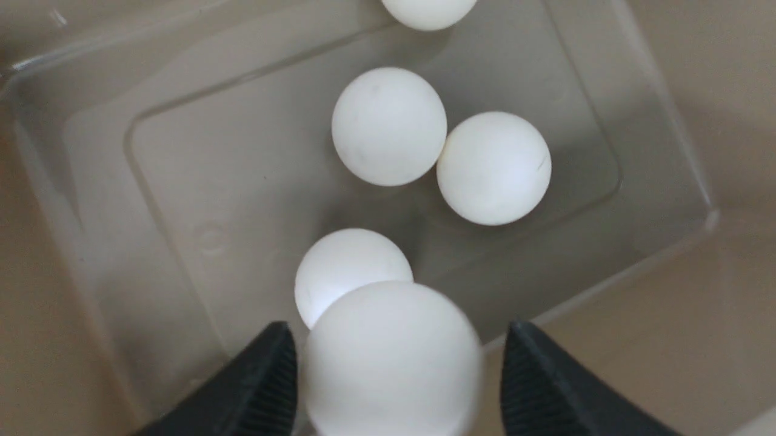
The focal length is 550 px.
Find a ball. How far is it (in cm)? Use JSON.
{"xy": [494, 167], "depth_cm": 18.5}
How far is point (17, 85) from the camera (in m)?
0.191
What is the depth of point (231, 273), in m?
0.200
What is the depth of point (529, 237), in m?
0.223
